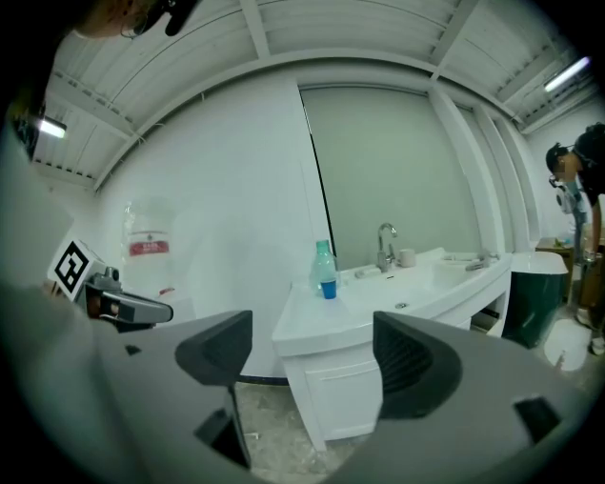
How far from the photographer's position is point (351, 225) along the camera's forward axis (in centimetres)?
95.8

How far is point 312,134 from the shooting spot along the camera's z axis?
1007 millimetres

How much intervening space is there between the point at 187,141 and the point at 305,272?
152.5 cm

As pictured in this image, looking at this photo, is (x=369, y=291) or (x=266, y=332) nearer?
(x=369, y=291)

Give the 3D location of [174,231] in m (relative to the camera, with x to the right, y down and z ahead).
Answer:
(-1.000, -0.085, 0.916)

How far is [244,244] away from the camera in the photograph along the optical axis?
33.79 inches

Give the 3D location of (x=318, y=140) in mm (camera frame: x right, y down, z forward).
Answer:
(125, -809, 1003)

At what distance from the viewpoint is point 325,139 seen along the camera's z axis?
1.00 metres

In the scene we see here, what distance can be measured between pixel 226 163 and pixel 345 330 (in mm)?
1166

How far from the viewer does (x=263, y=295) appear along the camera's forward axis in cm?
83.7

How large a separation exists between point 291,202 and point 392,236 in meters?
0.75

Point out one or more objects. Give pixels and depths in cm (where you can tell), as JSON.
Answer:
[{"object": "translucent green-tinted bottle", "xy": [324, 260], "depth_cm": 67.8}, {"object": "red-and-white label", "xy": [147, 248]}, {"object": "cup", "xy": [328, 289], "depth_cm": 55.8}, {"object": "glossy white vanity", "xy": [365, 327], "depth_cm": 28.9}, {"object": "curved chrome faucet", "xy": [385, 244]}]

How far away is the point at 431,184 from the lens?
3.104 ft

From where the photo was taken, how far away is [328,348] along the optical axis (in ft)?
0.95

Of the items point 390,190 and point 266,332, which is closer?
point 266,332

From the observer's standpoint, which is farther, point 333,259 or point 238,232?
point 238,232

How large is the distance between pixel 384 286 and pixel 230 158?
50.27 inches

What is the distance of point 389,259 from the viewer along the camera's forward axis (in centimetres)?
72.9
